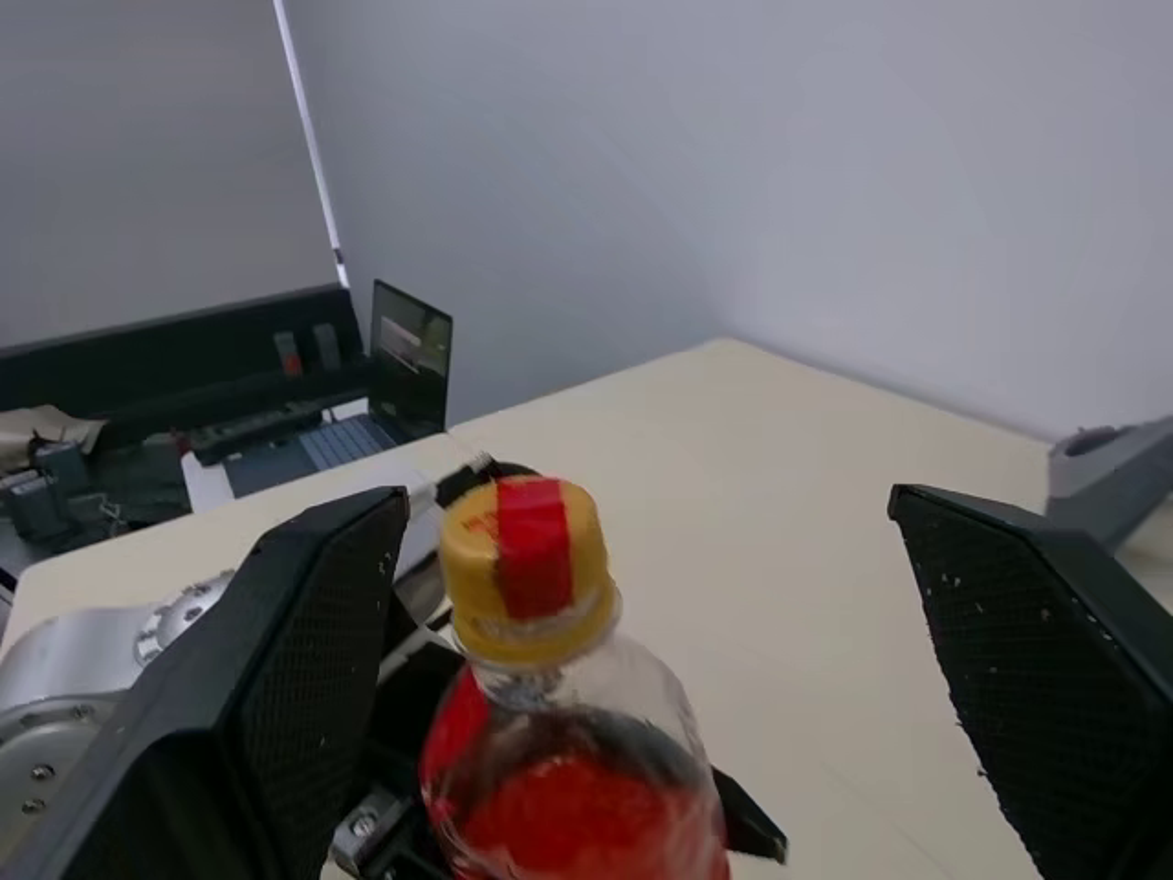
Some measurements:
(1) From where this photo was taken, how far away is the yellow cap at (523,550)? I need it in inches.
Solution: 4 in
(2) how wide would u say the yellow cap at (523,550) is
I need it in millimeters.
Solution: 24 mm
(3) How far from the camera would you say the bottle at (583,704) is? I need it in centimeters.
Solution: 12 cm
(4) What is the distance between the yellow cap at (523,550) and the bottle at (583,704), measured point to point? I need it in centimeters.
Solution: 4 cm
